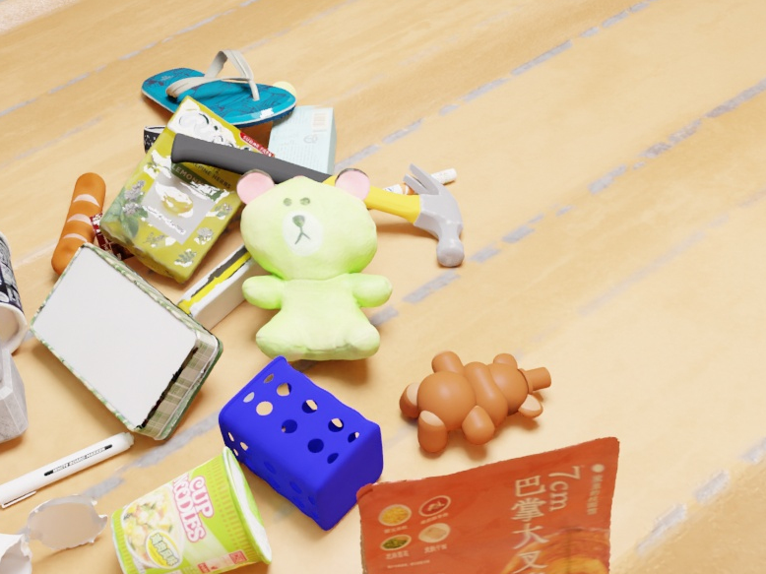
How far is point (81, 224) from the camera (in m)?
1.04
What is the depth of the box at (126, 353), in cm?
88.6
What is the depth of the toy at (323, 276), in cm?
88.7
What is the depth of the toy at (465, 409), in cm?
80.3
